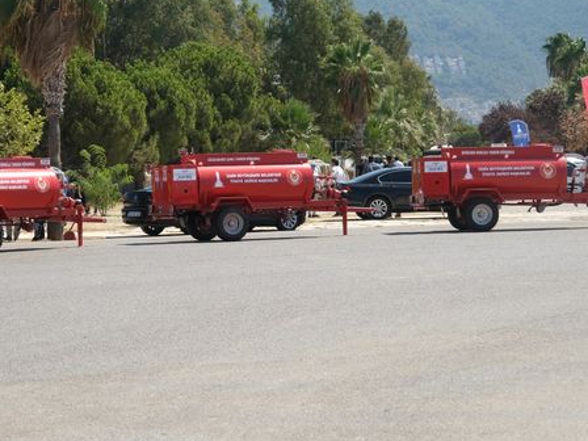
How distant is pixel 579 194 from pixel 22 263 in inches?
553

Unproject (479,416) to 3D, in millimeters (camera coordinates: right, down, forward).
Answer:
(1236, 1306, 9214)

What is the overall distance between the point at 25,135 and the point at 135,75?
18.1 meters

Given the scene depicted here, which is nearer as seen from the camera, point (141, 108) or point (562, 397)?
point (562, 397)

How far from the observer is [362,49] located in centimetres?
6875

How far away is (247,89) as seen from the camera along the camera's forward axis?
72440 mm

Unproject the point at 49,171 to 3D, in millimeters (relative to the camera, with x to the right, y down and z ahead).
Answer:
(-5008, -1008, 28086)

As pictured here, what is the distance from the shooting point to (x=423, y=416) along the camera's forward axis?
9234 millimetres

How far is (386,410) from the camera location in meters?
9.50

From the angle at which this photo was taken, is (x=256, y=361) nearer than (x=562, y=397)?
No

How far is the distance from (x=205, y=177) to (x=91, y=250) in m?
3.52

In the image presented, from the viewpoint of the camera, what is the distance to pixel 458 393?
399 inches

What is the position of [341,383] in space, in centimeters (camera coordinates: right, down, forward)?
(37, 125, 1059)

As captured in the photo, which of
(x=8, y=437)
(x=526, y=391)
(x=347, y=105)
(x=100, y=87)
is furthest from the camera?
(x=347, y=105)

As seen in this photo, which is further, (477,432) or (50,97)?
(50,97)

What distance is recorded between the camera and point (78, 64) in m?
57.0

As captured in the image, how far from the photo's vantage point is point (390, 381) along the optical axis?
10708 mm

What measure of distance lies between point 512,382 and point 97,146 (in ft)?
146

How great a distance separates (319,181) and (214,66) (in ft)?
133

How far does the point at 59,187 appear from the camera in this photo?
28153mm

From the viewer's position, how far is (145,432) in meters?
8.76

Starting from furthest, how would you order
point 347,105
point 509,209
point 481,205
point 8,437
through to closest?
point 347,105 → point 509,209 → point 481,205 → point 8,437

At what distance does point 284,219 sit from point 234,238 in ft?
8.38
